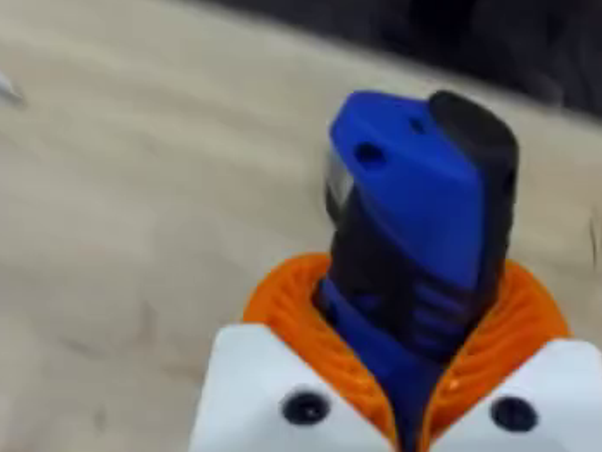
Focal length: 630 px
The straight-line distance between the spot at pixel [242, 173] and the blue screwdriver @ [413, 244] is 43 centimeters.
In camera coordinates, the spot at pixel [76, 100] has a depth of 58 centimeters.
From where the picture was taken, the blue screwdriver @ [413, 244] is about 14 centimeters away.
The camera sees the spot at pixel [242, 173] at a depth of 56 centimeters.
